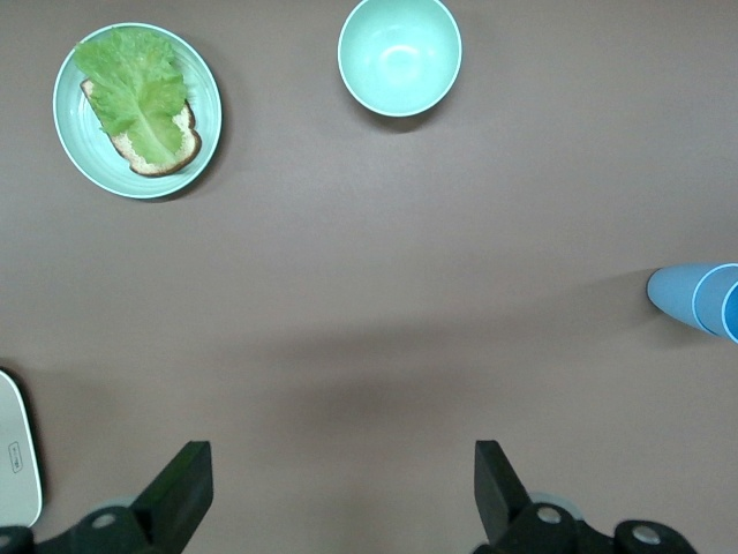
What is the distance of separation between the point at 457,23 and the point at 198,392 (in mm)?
564

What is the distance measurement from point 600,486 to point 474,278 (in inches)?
13.17

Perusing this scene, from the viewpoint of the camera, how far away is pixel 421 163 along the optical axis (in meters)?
0.55

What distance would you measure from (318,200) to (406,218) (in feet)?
0.36

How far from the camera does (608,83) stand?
53.1 centimetres

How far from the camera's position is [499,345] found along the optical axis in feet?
1.89

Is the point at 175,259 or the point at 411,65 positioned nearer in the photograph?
the point at 411,65

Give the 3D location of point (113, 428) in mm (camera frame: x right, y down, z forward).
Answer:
(-350, 198, 598)

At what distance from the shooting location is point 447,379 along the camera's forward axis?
22.92 inches

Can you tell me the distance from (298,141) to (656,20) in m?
0.45

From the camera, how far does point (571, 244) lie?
1.827 feet

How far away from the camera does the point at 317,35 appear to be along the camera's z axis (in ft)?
1.74

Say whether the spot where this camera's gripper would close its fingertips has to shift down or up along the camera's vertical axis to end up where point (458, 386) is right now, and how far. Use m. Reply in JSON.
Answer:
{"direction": "down", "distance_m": 0.073}

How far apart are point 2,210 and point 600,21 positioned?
2.521 ft

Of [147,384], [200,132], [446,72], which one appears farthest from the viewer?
[147,384]

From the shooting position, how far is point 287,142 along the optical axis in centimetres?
54.6

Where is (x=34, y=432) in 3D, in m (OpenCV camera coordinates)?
(-0.459, 0.203, 0.600)

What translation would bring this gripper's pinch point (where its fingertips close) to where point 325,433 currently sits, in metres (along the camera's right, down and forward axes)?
(-0.052, 0.139, 0.430)

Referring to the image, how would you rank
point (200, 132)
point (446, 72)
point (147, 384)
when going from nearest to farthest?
1. point (446, 72)
2. point (200, 132)
3. point (147, 384)

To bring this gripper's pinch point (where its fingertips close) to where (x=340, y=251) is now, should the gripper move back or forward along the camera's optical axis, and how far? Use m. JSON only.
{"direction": "forward", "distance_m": 0.398}

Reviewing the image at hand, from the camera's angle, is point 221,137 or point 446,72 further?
point 221,137

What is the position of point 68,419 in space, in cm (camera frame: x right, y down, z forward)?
(-41.0, 18.5, 59.7)

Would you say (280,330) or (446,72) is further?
(280,330)

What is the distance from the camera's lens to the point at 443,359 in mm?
579

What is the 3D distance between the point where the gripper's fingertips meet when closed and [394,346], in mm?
416

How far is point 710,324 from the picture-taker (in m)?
0.46

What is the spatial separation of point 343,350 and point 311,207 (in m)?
0.19
